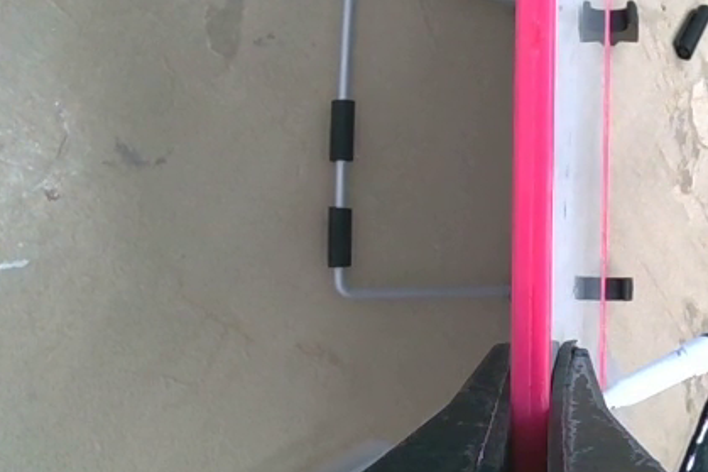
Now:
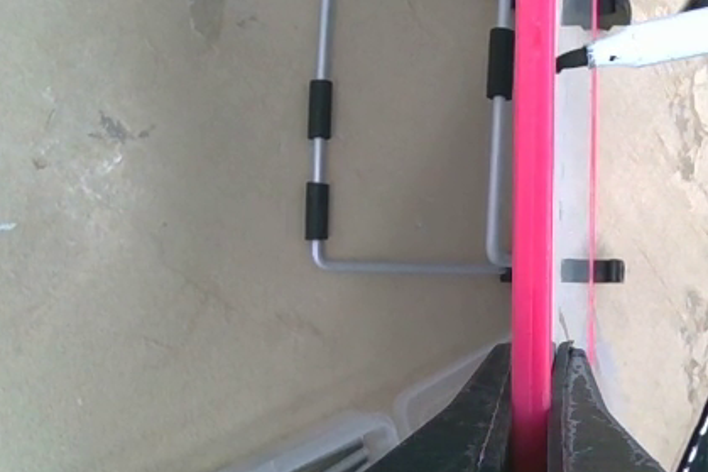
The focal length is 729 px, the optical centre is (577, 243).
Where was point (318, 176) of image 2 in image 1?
[340, 201]
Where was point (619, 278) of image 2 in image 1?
[630, 296]
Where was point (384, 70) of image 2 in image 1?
[401, 88]
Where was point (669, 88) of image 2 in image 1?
[670, 102]
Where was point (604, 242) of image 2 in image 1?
[609, 258]
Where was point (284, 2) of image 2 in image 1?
[302, 19]
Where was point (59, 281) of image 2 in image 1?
[75, 320]
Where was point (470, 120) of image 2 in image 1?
[485, 140]
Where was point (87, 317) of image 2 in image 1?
[104, 357]
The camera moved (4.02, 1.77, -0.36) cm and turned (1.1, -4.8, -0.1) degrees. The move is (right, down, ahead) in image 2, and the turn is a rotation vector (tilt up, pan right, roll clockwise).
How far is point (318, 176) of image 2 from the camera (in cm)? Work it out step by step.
Same point in image 1: (340, 201)
Lens distortion: small
Corrected for the turn = (340, 201) rotated by (-1.1, 4.8, 0.1) degrees = (406, 215)
Parallax in x = 406 - 318 = 88 px
Pixels from centre = 406 - 577 = -171 px
Depth = (focal length * move right - pixels from centre * move ahead) / parallax = (729 * 4.02 - (-171) * (-0.36)) / 88 = (2930.58 - 61.56) / 88 = 2869.02 / 88 = 32.6 cm
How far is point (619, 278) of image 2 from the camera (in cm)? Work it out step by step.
Same point in image 1: (630, 296)
Lens distortion: small
Corrected for the turn = (630, 296) rotated by (-1.1, 4.8, 0.1) degrees = (692, 311)
Parallax in x = 692 - 619 = 73 px
Pixels from centre = 692 - 577 = 115 px
Depth = (focal length * move right - pixels from centre * move ahead) / parallax = (729 * 4.02 - 115 * (-0.36)) / 73 = (2930.58 - (-41.4)) / 73 = 2971.98 / 73 = 40.7 cm
